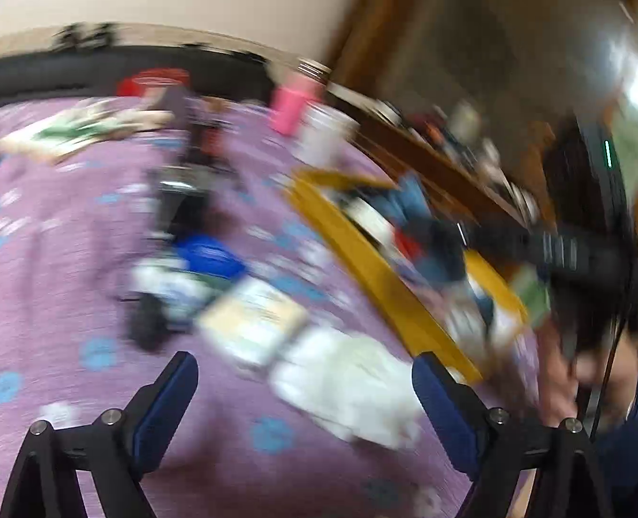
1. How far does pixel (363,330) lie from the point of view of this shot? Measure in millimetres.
Pixel (363,330) appears at a camera distance of 245 mm.
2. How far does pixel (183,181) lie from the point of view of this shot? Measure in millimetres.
Pixel (183,181) appears at a camera distance of 217 mm.
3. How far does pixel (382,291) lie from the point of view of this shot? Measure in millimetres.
Pixel (382,291) appears at a camera distance of 268 mm.
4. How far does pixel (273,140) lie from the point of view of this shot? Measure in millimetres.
Pixel (273,140) appears at a camera distance of 560 mm.
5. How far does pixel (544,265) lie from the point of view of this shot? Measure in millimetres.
Pixel (544,265) appears at a camera distance of 112 mm.
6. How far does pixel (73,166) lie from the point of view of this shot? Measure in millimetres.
Pixel (73,166) appears at a camera distance of 250 mm.
